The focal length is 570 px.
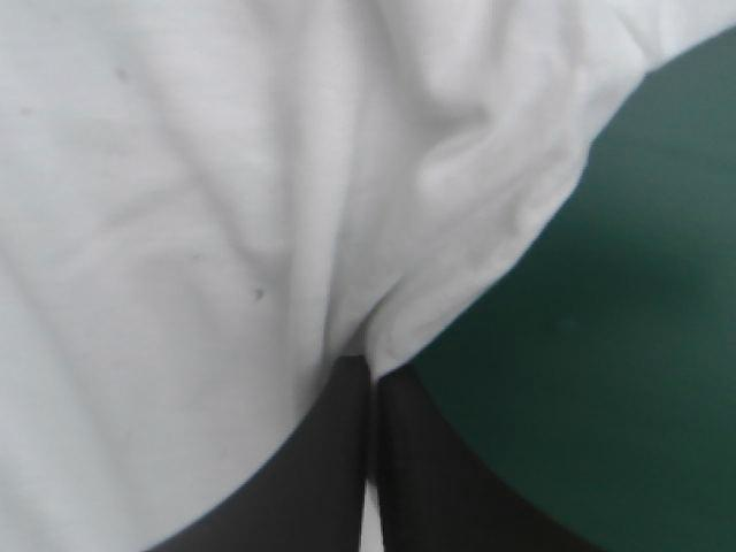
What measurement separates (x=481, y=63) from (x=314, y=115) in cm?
3.2

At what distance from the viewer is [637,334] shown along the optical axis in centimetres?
11.8

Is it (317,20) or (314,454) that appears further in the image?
(317,20)

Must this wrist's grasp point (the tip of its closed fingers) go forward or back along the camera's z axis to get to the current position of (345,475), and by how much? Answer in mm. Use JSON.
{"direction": "back", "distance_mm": 45}

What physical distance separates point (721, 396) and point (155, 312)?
0.125 meters

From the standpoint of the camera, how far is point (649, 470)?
0.425 feet

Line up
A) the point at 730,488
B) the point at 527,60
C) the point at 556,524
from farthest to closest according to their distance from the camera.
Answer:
the point at 730,488 → the point at 527,60 → the point at 556,524

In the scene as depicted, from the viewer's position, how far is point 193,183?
0.119 m

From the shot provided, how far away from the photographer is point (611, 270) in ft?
0.373

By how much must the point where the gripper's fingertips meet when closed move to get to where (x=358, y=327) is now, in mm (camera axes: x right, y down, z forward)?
(-3, -15, 3)

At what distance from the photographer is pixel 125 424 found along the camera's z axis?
5.88 inches

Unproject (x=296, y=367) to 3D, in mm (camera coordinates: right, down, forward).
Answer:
(-16, 28, 133)

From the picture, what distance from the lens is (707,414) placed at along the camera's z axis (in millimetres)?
121

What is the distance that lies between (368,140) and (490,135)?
0.024 metres

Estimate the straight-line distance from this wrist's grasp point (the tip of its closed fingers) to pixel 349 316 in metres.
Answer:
0.018

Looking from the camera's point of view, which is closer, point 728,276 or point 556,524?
point 556,524

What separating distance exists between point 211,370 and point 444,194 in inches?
2.82

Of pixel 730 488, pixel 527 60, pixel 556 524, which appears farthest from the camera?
pixel 730 488

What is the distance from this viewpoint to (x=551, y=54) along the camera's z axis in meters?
0.098

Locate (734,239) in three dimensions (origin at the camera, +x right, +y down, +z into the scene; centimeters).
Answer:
(6.8, -0.2, 10.6)

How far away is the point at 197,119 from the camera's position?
0.113 meters

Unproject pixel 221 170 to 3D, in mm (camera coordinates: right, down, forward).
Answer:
(-30, -16, 116)

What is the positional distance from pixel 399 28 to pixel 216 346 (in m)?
0.082

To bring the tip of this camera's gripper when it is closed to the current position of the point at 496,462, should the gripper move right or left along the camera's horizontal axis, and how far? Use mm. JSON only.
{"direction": "right", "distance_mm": 30}

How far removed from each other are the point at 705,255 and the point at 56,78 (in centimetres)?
13.1

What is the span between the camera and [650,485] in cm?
13.1

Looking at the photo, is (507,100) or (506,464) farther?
(506,464)
